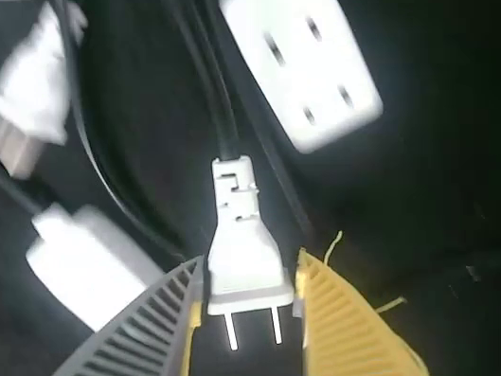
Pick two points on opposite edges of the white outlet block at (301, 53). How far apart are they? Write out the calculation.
Actual size ≈ 3.3 cm
Edge pixels: (255, 76), (350, 29)
Size in the image = √((350 − 255)² + (76 − 29)²) = 106 px
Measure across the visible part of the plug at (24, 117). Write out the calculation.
Actual size ≈ 4.9 cm
Edge pixels: (23, 178), (26, 38)
Size in the image = √((26 − 23)² + (178 − 38)²) = 140 px
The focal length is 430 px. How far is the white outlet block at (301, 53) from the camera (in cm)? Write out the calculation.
Depth = focal length × actual size / size in the image = 430 × 3.3 / 106 = 13.4 cm
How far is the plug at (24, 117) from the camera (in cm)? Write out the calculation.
Depth = focal length × actual size / size in the image = 430 × 4.9 / 140 = 15.1 cm
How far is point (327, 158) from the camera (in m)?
0.16
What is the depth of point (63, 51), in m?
0.14
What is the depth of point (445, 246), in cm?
18.2
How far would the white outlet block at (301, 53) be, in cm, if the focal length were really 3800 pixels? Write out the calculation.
Depth = focal length × actual size / size in the image = 3800 × 3.3 / 106 = 118.3 cm
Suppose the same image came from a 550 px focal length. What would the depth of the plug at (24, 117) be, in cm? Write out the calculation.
Depth = focal length × actual size / size in the image = 550 × 4.9 / 140 = 19.2 cm
